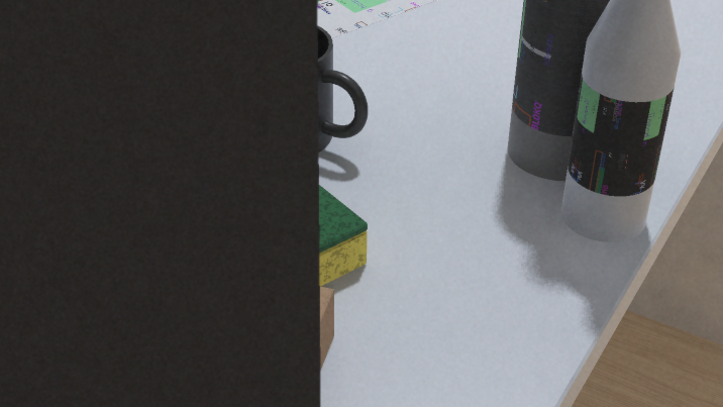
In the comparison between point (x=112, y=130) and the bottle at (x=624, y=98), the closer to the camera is point (x=112, y=130).
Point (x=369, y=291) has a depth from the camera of 0.761 m.
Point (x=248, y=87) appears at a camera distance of 0.239 m.
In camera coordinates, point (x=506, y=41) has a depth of 1.027 m.
